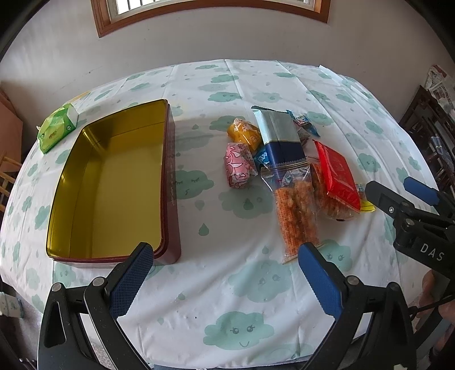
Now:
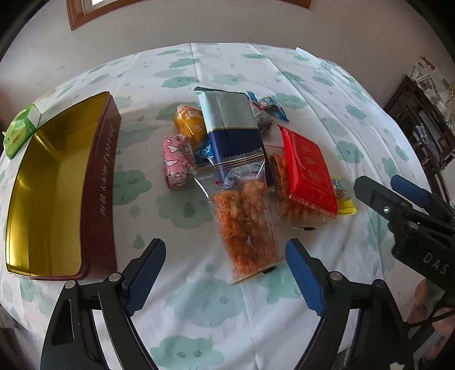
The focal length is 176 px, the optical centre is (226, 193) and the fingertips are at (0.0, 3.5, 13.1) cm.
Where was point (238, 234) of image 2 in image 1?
[292, 219]
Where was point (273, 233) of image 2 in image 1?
[316, 221]
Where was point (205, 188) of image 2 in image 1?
[269, 185]
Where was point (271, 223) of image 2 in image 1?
[315, 213]
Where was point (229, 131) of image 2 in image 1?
[281, 143]
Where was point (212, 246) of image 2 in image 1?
[268, 233]
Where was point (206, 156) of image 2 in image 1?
[262, 162]
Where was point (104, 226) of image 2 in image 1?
[173, 215]
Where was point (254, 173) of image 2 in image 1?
[302, 175]
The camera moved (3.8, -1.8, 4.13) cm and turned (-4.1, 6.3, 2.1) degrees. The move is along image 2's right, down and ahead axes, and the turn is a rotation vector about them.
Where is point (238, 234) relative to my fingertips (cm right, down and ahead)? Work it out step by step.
Match in image 1: (292, 219)
Lens distortion: too large to triangulate
Depth ≈ 12.6 cm
Right of the camera = (x − centre x) × depth ÷ focal length = (238 − 226) × 12.6 ÷ 176 = 0.9 cm
Down from the camera = (y − centre y) × depth ÷ focal length = (234 − 193) × 12.6 ÷ 176 = 2.9 cm
Offset = (right, down, depth) − fingertips = (0.9, 2.9, 12.6) − (0.0, 3.5, 13.1) = (0.9, -0.6, -0.5) cm
Is that point where the fingertips would close? yes
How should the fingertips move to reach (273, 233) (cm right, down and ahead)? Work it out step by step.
Match in image 1: (316, 221)
Lens distortion: large, but it mostly cancels out here
Without the rotation = (316, 221) rotated by (4.1, -6.3, -2.1) degrees = (293, 204)
Parallax in y = 204 − 233 = -29 px
Pixels from centre = 204 − 193 = 11 px
Depth = (focal length × move down − pixels from centre × move ahead) ÷ parallax = (176 × (-1.8) − 11 × 4.13) ÷ (-29) = (-316.8 − 45.43) ÷ (-29) = -362.23 ÷ (-29) = 12.5 cm
Right of the camera ≈ 3.5 cm
Down from the camera ≈ 2.9 cm
Offset = (right, down, depth) − fingertips = (3.5, 2.9, 12.5) − (0.0, 3.5, 13.1) = (3.5, -0.6, -0.6) cm
Is that point where the fingertips would close? maybe
